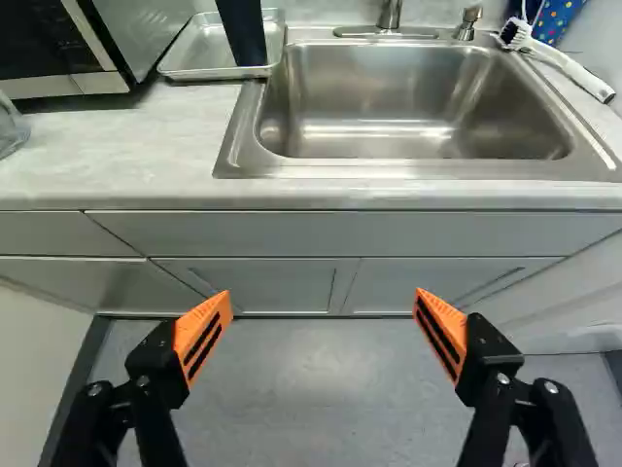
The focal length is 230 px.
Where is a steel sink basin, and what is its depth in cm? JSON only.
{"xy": [346, 107], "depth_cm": 66.6}
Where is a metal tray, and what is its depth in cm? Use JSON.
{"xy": [199, 55], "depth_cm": 50.9}
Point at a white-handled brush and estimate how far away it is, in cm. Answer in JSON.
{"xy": [515, 36], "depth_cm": 50.5}
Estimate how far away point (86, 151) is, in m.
0.357
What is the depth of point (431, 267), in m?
0.548
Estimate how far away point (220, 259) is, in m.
0.486
